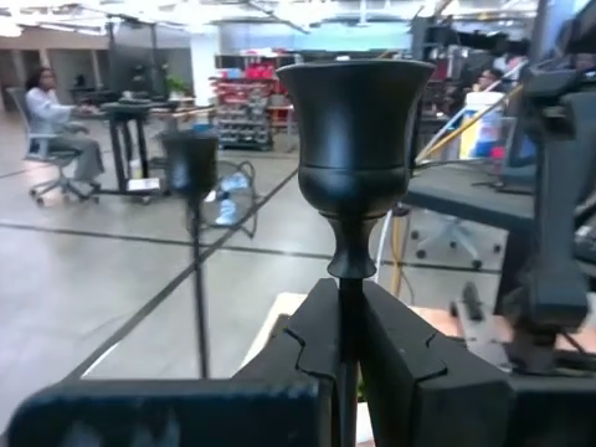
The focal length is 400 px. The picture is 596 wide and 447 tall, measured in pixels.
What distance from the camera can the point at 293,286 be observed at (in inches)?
100.62

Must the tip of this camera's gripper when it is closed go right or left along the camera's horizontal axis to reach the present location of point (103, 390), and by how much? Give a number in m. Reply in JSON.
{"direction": "left", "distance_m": 0.031}

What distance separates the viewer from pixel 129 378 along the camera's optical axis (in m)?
1.777

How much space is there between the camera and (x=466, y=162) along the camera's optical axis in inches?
47.64

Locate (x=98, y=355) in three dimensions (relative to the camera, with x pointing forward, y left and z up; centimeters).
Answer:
(193.0, 94.8, -63.1)

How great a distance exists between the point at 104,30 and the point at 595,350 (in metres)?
5.329

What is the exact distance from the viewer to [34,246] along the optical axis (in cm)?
310.8

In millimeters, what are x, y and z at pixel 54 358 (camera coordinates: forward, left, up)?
(1916, 1151, -637)

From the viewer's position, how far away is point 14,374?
1810mm

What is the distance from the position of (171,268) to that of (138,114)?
166.1 cm

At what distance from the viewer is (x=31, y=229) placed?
3429 millimetres

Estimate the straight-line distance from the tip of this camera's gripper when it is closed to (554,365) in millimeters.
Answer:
572

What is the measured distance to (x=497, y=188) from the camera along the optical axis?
3.172 feet

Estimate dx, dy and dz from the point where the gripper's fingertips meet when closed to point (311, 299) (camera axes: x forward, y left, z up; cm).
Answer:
(-1.7, 1.1, 0.3)

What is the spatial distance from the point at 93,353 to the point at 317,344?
86.51 inches

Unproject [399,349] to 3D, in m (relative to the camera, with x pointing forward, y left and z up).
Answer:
(0.068, -0.017, -0.022)

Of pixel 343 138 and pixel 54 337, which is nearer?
pixel 343 138

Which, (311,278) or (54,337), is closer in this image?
(54,337)

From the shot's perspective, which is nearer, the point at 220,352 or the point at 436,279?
the point at 220,352

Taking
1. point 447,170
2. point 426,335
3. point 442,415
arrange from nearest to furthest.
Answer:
1. point 442,415
2. point 426,335
3. point 447,170

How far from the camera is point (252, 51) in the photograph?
184.46 inches

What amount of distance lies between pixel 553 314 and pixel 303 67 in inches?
20.03

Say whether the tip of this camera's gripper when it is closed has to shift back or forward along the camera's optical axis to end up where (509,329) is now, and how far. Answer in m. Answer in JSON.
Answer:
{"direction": "forward", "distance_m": 0.514}

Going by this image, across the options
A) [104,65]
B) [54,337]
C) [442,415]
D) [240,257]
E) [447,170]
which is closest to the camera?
[442,415]

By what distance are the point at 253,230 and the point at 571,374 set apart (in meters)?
2.970

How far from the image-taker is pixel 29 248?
305.8 cm

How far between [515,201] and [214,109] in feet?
14.037
